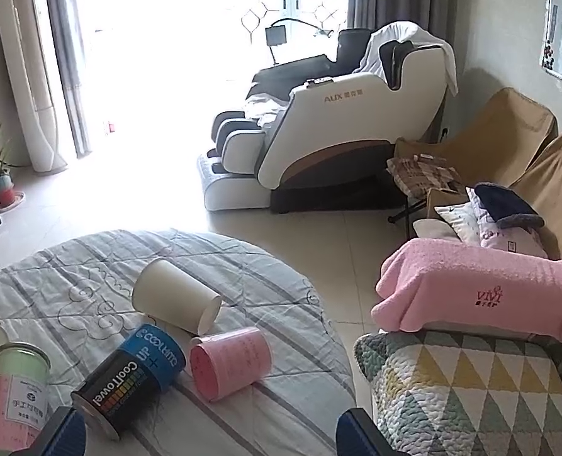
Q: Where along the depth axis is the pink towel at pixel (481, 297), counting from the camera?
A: 0.86 m
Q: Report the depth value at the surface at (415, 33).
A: 1.80 m
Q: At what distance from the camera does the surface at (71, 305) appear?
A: 0.45 m
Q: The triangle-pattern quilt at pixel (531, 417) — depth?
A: 0.72 m
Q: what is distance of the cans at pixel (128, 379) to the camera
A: 0.31 m
